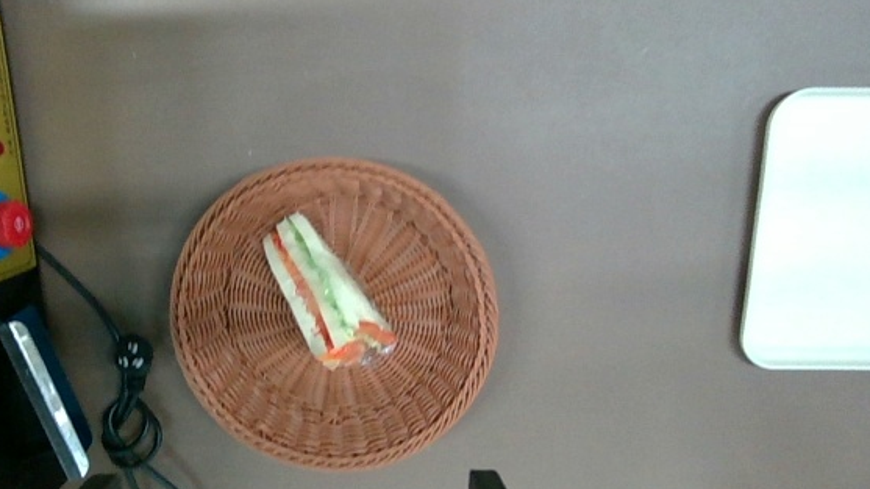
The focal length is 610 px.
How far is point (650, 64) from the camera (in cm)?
54.3
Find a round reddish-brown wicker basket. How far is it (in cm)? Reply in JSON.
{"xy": [246, 391], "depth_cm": 58.7}
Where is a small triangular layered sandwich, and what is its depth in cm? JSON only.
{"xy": [327, 289], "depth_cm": 49.3}
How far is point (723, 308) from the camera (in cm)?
58.5
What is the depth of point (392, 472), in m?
0.629
